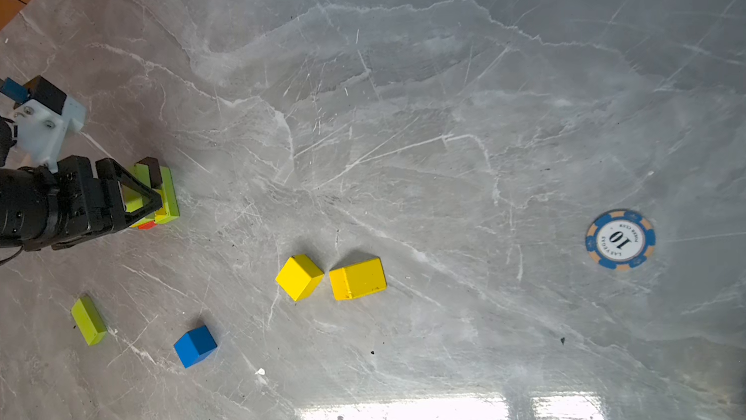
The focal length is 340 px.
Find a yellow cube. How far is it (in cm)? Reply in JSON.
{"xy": [298, 279], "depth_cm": 32.1}
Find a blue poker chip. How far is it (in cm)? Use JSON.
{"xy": [621, 237], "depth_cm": 24.3}
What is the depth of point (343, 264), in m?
0.33
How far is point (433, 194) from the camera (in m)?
0.30
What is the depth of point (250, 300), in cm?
38.2
